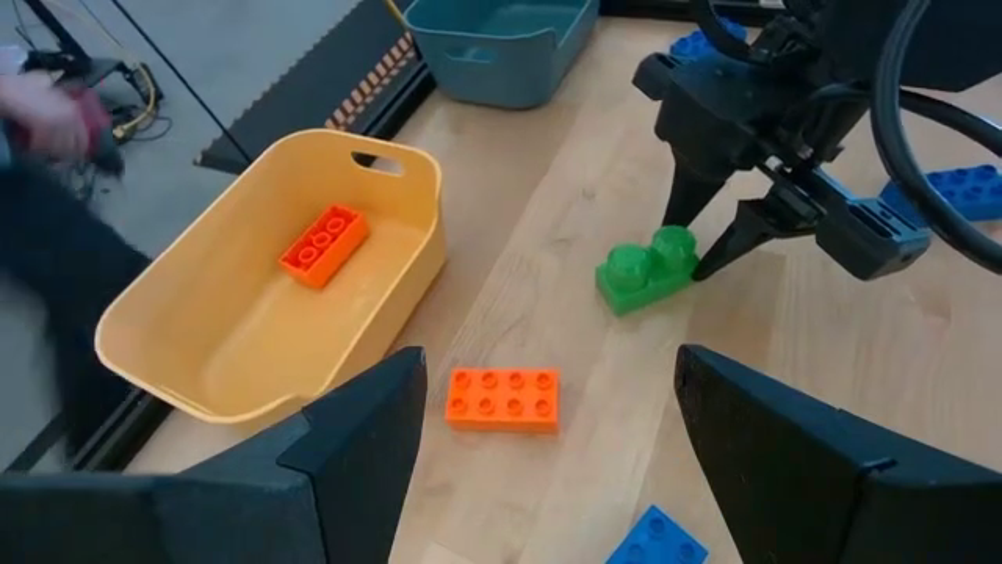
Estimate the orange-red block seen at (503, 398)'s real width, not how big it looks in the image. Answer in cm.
Maybe 3.5 cm.

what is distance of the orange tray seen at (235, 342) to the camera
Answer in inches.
It's 14.2 in away.

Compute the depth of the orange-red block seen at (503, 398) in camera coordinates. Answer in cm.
29.1 cm or so.

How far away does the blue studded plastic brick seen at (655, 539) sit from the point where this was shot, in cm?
Estimated at 23.6 cm.

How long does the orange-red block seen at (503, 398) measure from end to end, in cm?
That's around 6.4 cm.

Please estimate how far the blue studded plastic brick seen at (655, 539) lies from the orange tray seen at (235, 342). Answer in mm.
302 mm

